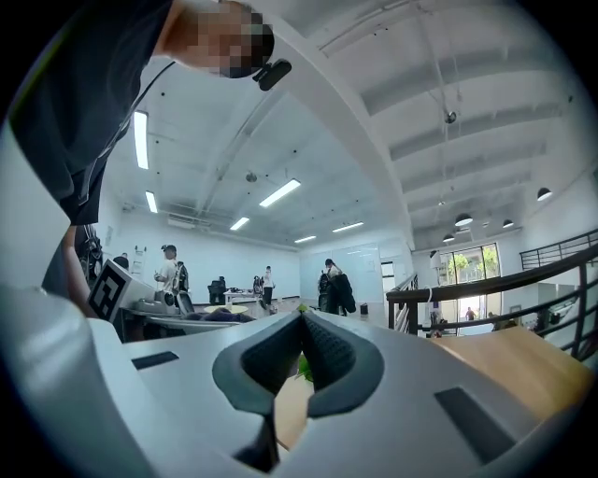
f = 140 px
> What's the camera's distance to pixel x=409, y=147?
2.30 metres
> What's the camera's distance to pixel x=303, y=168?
3.13 metres
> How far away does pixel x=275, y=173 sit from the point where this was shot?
3.23 metres
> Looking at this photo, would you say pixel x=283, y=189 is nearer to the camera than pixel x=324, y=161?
yes
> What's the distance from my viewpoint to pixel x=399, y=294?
0.80 metres
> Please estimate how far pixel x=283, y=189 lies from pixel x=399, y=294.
2.44 metres
